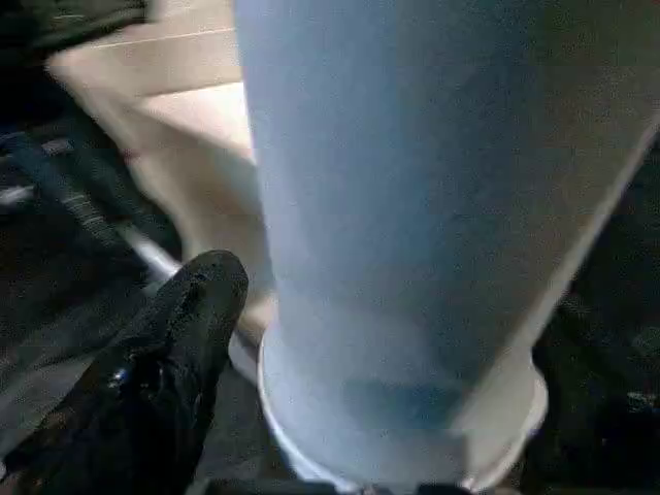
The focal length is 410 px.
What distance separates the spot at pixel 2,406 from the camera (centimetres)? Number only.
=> 13.0
